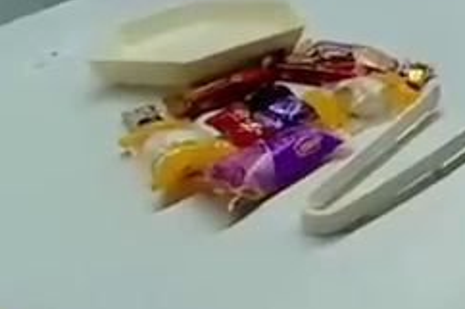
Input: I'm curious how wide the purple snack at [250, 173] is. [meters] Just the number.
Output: 0.027
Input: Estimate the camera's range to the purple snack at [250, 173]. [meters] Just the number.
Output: 0.197
